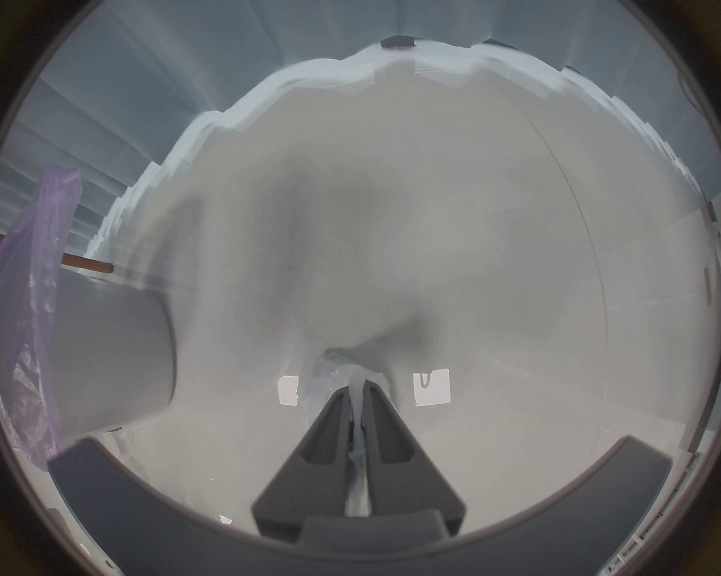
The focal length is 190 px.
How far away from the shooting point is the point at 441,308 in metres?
0.134

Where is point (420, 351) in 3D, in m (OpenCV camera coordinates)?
(0.044, 0.045, 0.133)

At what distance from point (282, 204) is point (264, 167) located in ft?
0.232

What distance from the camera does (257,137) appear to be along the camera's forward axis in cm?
21.1

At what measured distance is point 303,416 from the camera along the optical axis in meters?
0.142

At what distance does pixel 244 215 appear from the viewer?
188 millimetres

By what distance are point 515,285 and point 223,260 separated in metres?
0.275

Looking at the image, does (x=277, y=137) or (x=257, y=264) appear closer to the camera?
(x=257, y=264)

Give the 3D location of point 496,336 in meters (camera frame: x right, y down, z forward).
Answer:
(0.101, 0.035, 0.122)

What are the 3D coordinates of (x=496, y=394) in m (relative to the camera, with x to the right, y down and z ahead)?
(0.103, 0.079, 0.115)

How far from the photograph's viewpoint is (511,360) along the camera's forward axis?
117mm

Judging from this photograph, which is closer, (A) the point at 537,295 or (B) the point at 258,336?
(A) the point at 537,295

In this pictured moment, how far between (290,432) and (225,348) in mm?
104

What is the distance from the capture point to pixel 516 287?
4.87 inches

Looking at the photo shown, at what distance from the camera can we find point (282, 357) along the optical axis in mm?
154

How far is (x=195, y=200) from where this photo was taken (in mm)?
219

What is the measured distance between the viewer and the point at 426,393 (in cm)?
12.7

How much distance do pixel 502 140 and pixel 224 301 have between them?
33.1cm

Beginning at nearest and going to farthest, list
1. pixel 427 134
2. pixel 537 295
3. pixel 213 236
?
pixel 537 295 → pixel 427 134 → pixel 213 236

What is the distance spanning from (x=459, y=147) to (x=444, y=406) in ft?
0.739

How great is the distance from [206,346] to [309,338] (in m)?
0.132

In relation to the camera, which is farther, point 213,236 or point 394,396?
point 213,236

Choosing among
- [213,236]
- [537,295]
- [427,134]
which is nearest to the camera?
[537,295]
